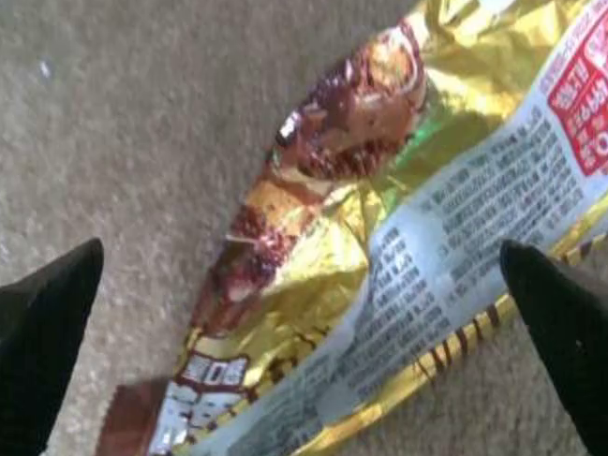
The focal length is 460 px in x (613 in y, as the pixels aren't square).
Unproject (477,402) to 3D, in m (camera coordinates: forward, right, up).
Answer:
(0.148, 0.054, -0.041)

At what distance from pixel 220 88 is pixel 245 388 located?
0.08 metres

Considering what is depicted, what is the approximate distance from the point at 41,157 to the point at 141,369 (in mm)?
68

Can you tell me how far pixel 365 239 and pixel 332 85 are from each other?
0.114ft

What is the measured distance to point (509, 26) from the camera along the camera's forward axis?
12.3cm

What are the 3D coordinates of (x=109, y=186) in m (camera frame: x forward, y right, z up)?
(0.155, -0.069, 0.011)

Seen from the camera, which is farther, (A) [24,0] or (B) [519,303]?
(A) [24,0]

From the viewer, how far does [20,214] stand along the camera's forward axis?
154mm

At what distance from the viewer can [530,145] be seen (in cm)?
12.9

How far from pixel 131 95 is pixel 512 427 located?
0.498 feet

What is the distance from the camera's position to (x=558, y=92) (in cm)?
12.6

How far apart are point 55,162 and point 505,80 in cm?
14.5

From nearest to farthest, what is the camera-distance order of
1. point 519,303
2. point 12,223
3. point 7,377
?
point 7,377
point 519,303
point 12,223

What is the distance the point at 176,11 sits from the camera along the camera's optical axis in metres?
0.16

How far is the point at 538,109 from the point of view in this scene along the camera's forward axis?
127 mm

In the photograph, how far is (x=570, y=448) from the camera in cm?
14.6

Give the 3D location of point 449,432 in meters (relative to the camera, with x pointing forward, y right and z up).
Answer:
(0.147, 0.045, -0.048)

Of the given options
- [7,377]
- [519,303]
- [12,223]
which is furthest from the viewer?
[12,223]

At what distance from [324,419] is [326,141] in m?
0.06

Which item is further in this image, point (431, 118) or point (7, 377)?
point (431, 118)

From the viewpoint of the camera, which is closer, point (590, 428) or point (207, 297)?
point (590, 428)

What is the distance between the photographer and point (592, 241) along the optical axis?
13.6cm

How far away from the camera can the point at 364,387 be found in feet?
0.43
